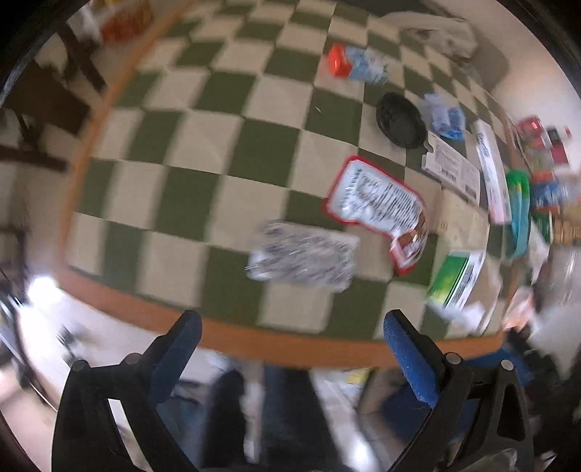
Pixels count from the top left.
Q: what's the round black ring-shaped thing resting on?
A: on the checked tabletop
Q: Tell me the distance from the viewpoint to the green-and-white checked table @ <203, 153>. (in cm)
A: It's 22.6 cm away.
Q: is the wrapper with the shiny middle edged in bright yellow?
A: no, its edges are red.
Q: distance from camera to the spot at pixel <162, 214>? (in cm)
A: 22.1 cm from the camera.
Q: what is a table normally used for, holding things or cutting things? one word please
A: holding
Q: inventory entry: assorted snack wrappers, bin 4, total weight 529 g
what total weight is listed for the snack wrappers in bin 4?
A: the listed total weight is 529 g.
